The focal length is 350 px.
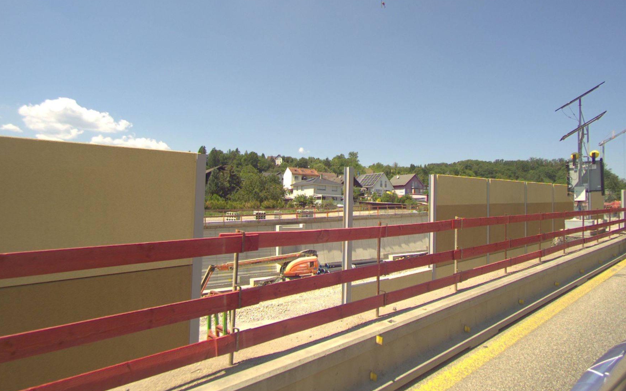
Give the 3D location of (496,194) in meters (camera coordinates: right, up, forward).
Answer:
(9.50, 0.06, 18.30)

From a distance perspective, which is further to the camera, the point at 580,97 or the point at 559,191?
the point at 559,191

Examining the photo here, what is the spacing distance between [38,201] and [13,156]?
830 millimetres

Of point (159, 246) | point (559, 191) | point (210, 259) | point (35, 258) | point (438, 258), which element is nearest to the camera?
point (35, 258)

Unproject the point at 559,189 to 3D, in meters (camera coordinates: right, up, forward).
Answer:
(17.19, 0.44, 24.71)

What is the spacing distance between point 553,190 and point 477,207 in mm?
10972

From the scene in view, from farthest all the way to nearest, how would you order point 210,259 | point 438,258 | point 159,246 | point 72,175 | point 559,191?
point 210,259
point 559,191
point 438,258
point 159,246
point 72,175

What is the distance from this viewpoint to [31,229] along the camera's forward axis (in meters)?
6.25

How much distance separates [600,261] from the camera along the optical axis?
739 centimetres

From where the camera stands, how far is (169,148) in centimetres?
783

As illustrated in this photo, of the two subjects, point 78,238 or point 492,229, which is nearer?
point 78,238

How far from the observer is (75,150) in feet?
22.0

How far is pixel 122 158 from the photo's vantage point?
7.20 meters

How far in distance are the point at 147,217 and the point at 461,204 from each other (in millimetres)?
13162

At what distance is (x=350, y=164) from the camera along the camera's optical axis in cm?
1140

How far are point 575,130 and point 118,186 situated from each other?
57.0 feet

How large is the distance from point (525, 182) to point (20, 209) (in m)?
22.9

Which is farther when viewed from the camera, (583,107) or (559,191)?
(559,191)

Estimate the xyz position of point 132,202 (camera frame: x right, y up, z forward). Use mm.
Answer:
(-3728, -141, 7332)

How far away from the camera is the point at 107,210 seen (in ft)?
23.0

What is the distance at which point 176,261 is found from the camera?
28.5 m

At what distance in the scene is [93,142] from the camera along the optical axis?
6870 mm

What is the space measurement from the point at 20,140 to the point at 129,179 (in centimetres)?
183
